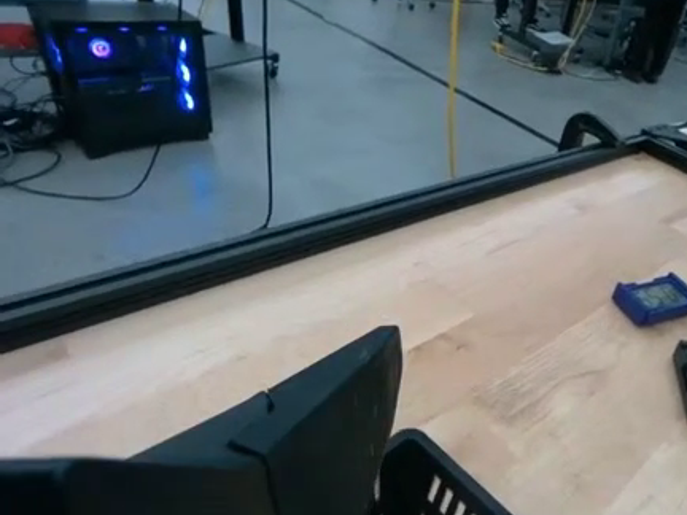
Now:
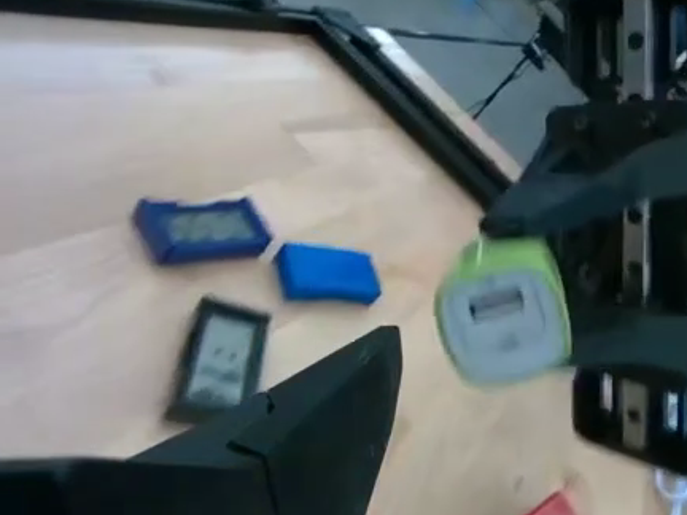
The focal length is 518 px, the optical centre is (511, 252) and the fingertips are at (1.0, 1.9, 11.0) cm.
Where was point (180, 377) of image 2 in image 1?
out of view
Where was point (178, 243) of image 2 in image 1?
[649, 309]
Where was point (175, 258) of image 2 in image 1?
[651, 319]
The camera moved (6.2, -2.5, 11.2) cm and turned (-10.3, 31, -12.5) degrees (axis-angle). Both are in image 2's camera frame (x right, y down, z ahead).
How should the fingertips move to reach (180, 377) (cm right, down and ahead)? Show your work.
Match in image 1: out of view, so can't triangulate
Depth by eye: about 23.2 cm
Right of the camera: about -15.0 cm
Down from the camera: about 5.7 cm
From the fingertips = (right, down, depth) - fingertips = (-15.0, 5.7, 23.2) - (1.0, 1.9, 11.0) = (-16.0, 3.8, 12.2) cm
Between the fingers? no
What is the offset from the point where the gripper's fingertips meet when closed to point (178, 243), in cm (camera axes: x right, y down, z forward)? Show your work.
Match in image 1: (649, 309)
Lens distortion: small
Corrected for the turn = (649, 309) rotated by (10.3, -31, 12.5) degrees = (358, 211)
Disparity in x = 358 - 178 = 180 px
Pixels from centre = 358 - 511 = -153 px
Depth = (focal length * move right - pixels from centre * move ahead) / disparity = (518 * 6.2 - (-153) * 11.2) / 180 = (3211.6 - (-1713.6)) / 180 = 4925.2 / 180 = 27.4 cm
Right of the camera: about -17.8 cm
Down from the camera: about -0.4 cm
From the fingertips = (right, down, depth) - fingertips = (-17.8, -0.4, 27.4) - (1.0, 1.9, 11.0) = (-18.8, -2.3, 16.4) cm
Between the fingers? no
